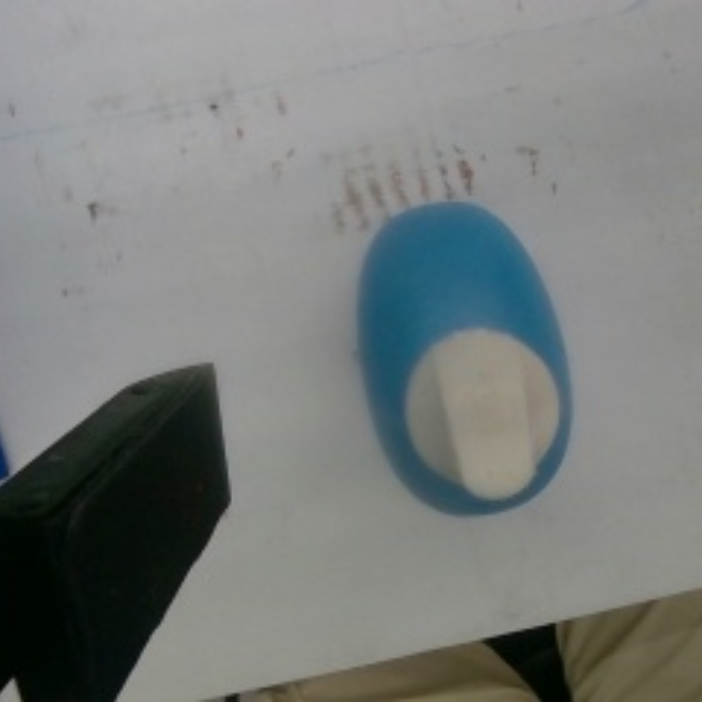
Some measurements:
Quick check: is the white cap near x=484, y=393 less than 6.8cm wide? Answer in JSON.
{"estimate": true}
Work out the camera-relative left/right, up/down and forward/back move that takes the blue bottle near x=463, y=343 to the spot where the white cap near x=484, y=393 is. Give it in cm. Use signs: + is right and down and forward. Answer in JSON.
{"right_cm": 0.4, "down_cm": 1.0, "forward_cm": -0.7}
